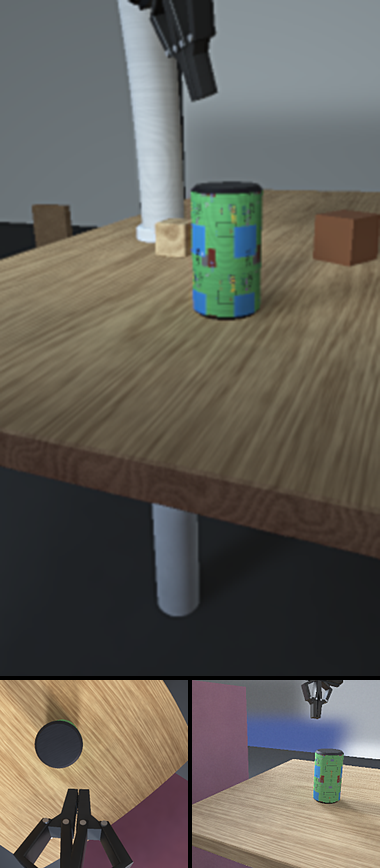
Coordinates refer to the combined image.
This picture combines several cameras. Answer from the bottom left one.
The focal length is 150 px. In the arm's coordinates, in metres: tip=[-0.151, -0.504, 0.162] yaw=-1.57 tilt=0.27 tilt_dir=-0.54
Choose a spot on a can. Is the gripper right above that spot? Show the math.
Can: pixel (58, 743)
Where the gripper would land: (72, 750)
Offset right in the image: about -0.022 m
Offset up in the image: about 0.036 m
Image right, in the arm's axes = (cos(yaw), sin(yaw)) = (cos(-1.57), sin(-1.57)) = (0.001, -1.000)
Image up, in the arm's axes = (-sin(yaw), cos(yaw)) = (1.000, 0.001)
Move = offset right * image right + offset up * image up = -0.022 * (0.001, -1.000) + 0.036 * (1.000, 0.001) = (0.036, 0.022) m
Goal = tip + move = (-0.151, -0.504) + (0.036, 0.022) = (-0.115, -0.482) m
Length of the move = sqrt(0.036^2 + 0.022^2) = 0.042 m
Lined up (within 0.02 m)? 0.042 >= 0.02, so no
